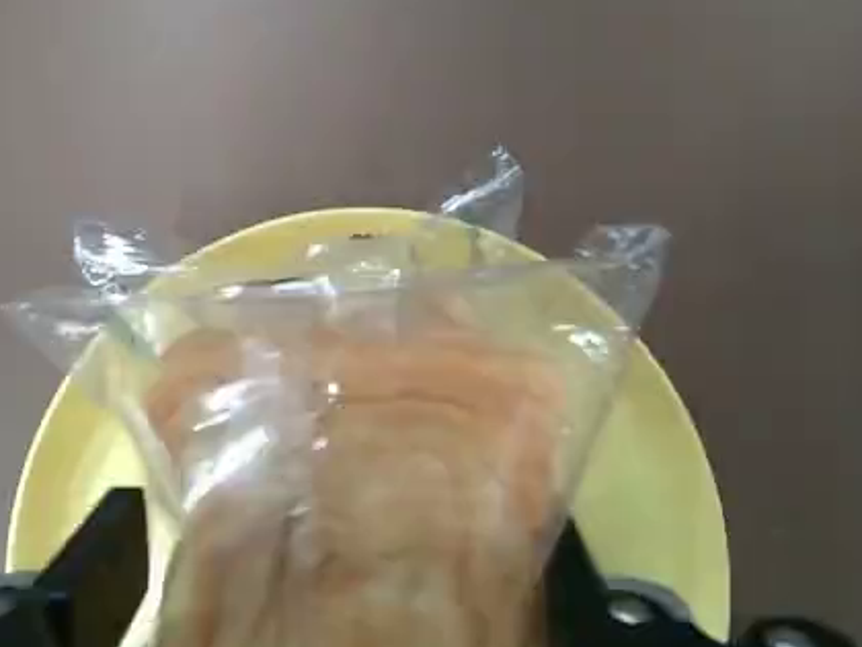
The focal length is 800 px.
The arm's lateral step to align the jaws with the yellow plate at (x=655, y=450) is 8 cm to the right.
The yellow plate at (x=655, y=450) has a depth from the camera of 22 cm.
